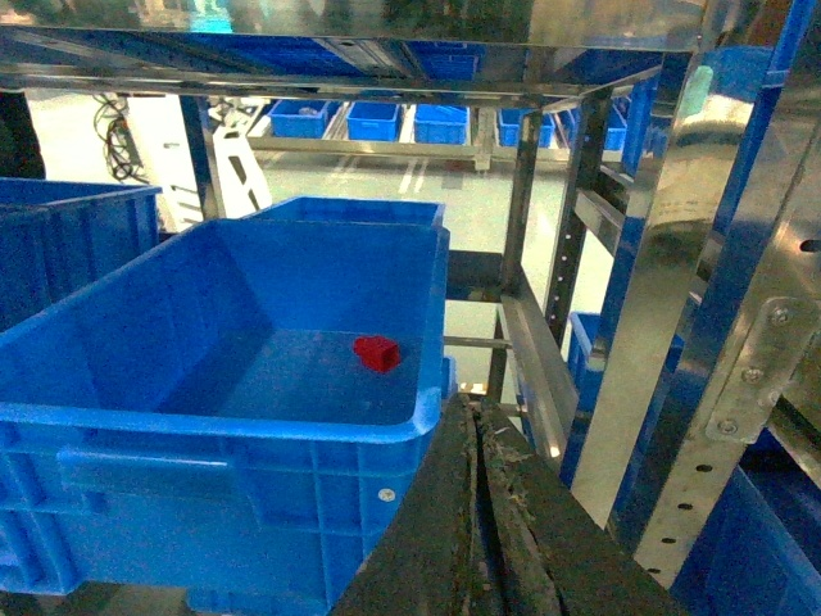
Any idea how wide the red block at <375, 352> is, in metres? 0.058 m
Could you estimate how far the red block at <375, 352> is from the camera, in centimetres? 64.0 cm
